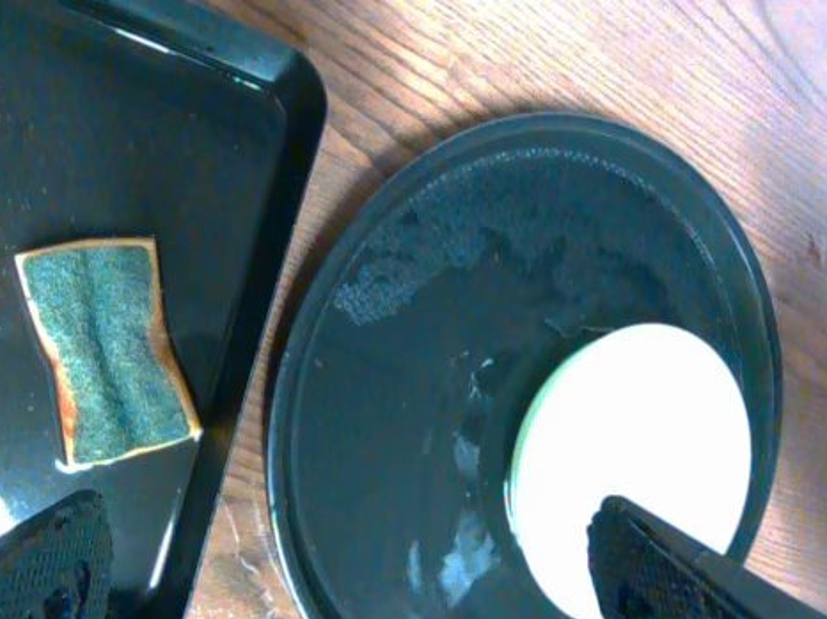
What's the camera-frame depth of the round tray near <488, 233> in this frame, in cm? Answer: The round tray near <488, 233> appears at a camera distance of 32.7 cm.
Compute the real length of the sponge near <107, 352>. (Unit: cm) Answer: The physical length of the sponge near <107, 352> comes to roughly 9.4 cm.
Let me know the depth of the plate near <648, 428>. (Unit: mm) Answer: The plate near <648, 428> lies at roughly 368 mm from the camera.
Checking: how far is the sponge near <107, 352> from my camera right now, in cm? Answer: From where the picture was taken, the sponge near <107, 352> is about 24.1 cm away.
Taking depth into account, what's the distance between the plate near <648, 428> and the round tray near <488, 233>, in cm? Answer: The distance of the plate near <648, 428> from the round tray near <488, 233> is about 16.9 cm.
